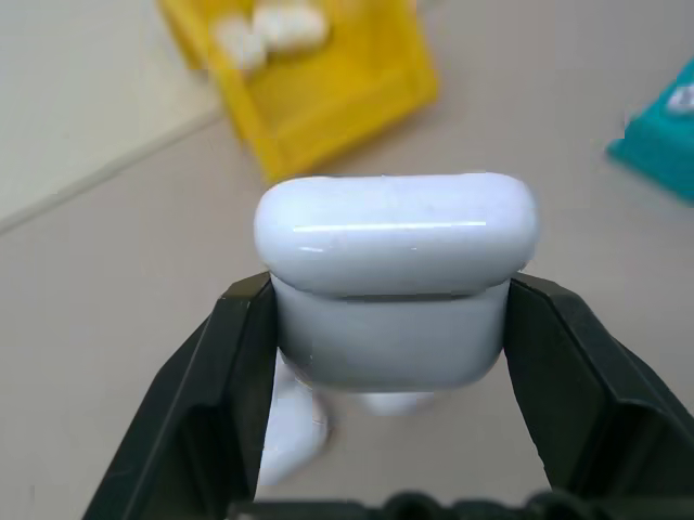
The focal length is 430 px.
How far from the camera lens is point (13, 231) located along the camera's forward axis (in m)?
0.26

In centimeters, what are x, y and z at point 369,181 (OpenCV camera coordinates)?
(0.4, -1.5, 8.1)

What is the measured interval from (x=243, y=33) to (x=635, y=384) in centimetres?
30.7

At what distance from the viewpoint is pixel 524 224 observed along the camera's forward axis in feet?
0.24

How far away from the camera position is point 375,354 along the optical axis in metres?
0.09

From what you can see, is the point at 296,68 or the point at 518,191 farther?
the point at 296,68

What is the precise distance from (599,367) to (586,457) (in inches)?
0.58

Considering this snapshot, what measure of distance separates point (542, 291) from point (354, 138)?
17.7 centimetres

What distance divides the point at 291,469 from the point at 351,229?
150mm

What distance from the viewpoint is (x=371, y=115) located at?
23.4cm

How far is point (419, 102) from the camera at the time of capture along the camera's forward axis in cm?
24.2

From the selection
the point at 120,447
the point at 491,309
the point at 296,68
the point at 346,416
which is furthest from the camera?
the point at 296,68

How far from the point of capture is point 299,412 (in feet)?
0.60

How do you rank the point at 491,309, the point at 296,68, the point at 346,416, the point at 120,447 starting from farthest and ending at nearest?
the point at 296,68 > the point at 346,416 > the point at 491,309 > the point at 120,447

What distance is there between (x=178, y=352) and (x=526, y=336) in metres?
0.06

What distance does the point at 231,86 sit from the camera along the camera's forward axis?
212 millimetres

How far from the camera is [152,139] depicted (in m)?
0.28

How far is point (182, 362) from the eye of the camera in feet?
0.22

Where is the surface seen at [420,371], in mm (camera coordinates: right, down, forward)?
(15, 22, 88)

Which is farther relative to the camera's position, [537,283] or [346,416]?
[346,416]

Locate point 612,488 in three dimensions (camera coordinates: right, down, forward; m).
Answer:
(0.041, 0.035, 0.066)

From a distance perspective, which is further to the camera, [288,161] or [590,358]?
[288,161]

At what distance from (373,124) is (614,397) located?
0.663 feet
